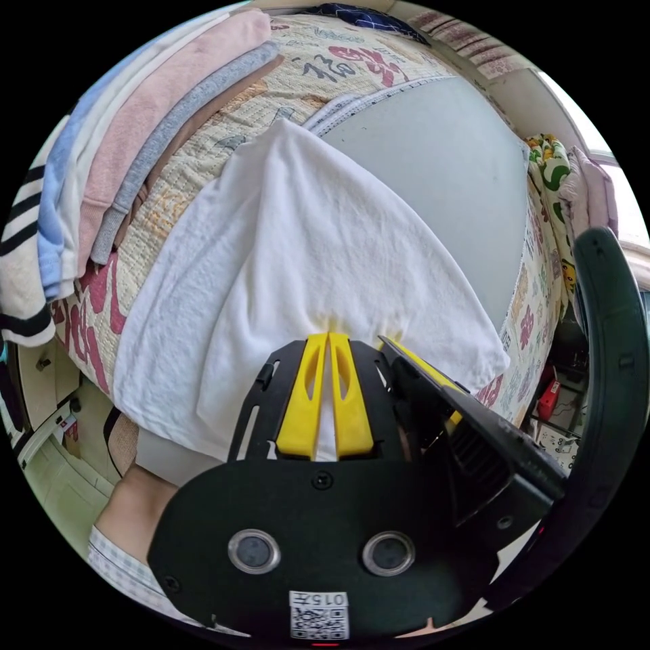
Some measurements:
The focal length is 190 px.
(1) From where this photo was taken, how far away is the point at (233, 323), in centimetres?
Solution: 16.0 centimetres.
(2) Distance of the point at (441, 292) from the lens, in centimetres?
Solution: 22.3 centimetres.
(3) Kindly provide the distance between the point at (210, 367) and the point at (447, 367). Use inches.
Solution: 12.5 inches.
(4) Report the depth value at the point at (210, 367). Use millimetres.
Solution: 161 millimetres.
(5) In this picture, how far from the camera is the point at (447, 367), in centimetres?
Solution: 25.7 centimetres.
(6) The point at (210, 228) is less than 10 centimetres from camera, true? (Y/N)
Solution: N.
